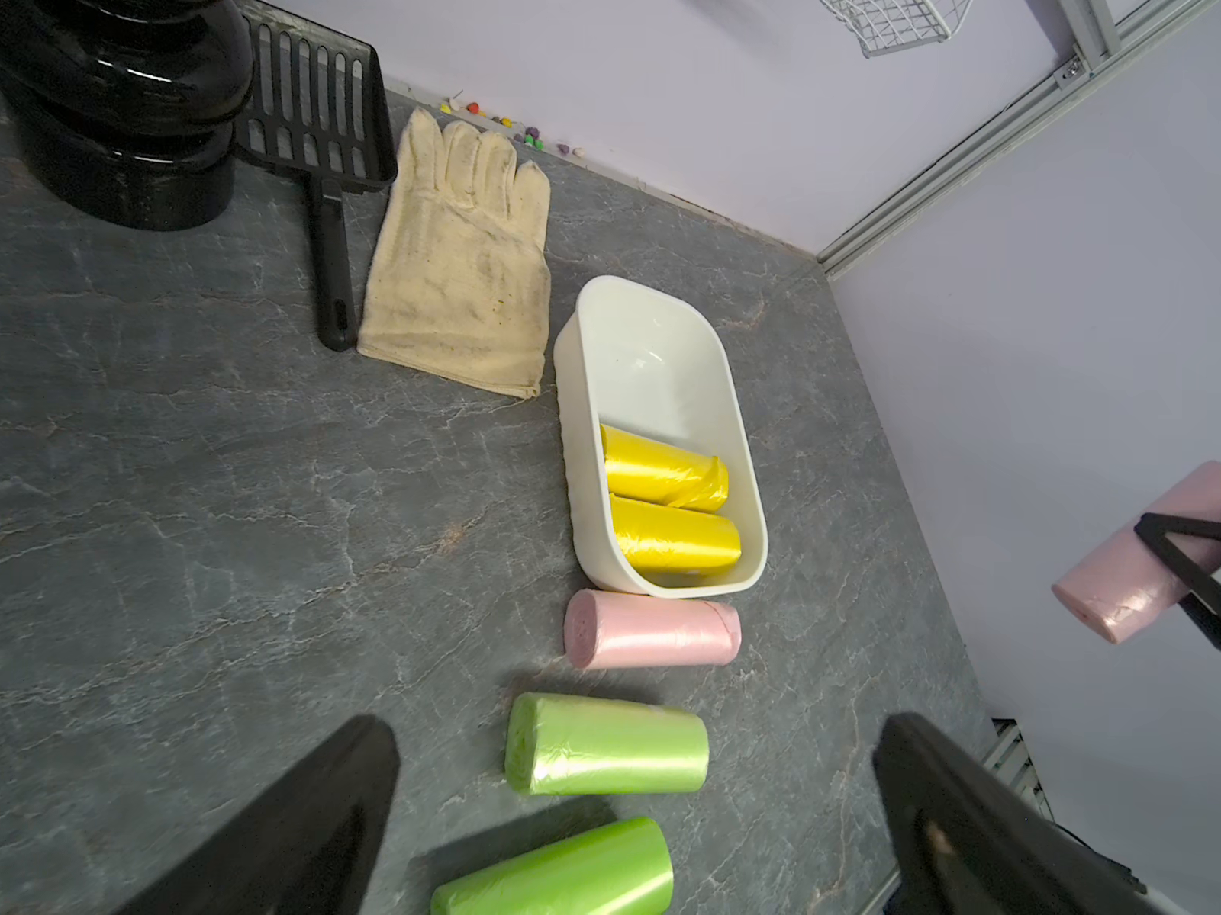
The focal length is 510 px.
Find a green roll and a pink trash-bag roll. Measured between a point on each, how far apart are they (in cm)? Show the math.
Green roll: at (582, 745), depth ≈ 29.8 cm
Pink trash-bag roll: at (623, 630), depth ≈ 33.8 cm
Gap across the image ≈ 5.4 cm
Depth gap = 33.8 − 29.8 = 4.0 cm
Distance = √(gap across the image² + depth gap²) = √(5.4² + 4.0²) = 6.7 cm
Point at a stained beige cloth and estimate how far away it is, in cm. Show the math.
Position in the image: (455, 319)
Edges: (380, 232), (548, 271)
Size in the image = √((548 − 380)² + (271 − 232)²) = 172 px
True size ≈ 13.4 cm
Distance from the camera = focal length × true size ÷ size in the image = 510 × 13.4 ÷ 172 = 39.7 cm
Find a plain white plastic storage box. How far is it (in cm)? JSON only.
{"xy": [643, 376], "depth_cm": 49.9}
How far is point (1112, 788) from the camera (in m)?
0.63
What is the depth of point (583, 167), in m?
0.56
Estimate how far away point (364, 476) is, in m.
0.32
